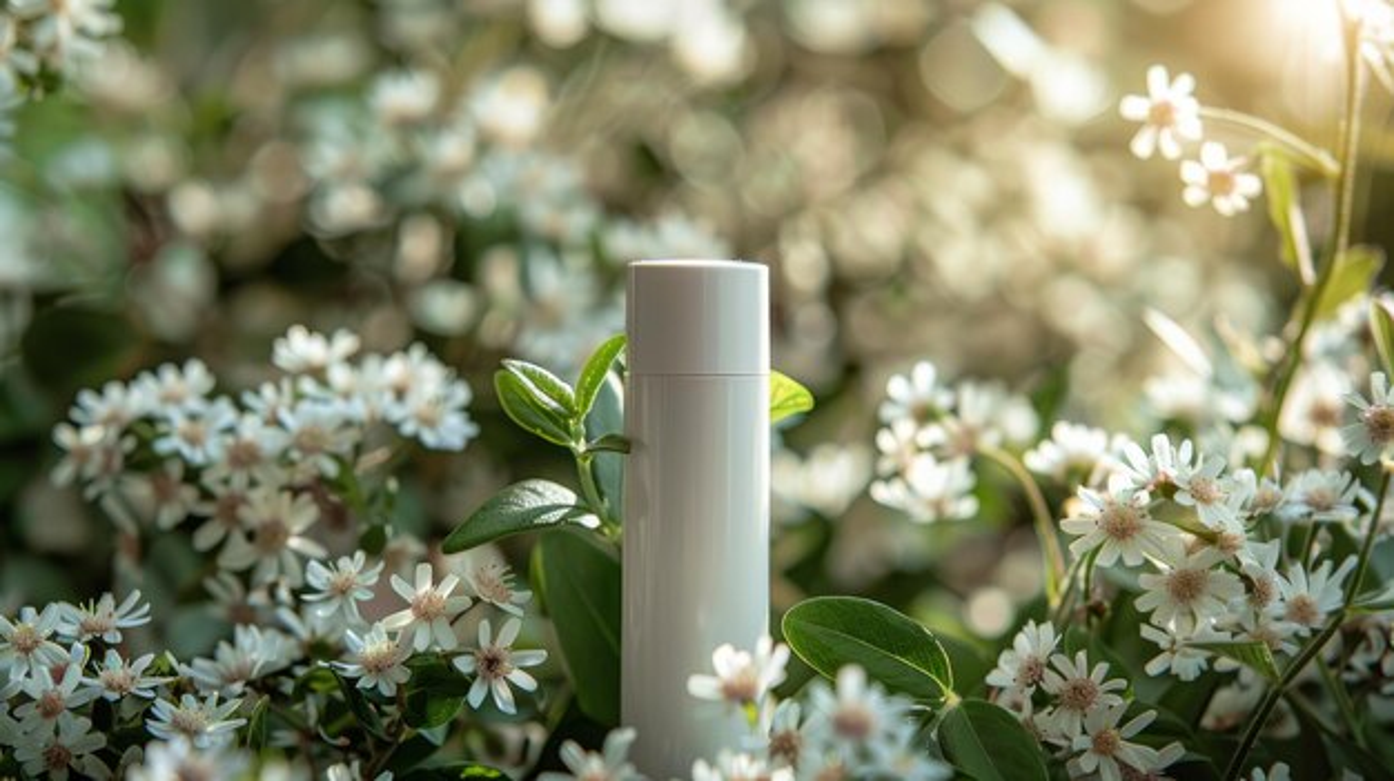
- Measure longest side of the small white blossom at pixel (742, 673). (Unit: inches)
= 0.8
- width of the bottle cap at pixel (698, 317) (inches)?
= 1.2
- Hey, how wide's the white daisy flower at pixel (1188, 590) (inches)?
= 0.9
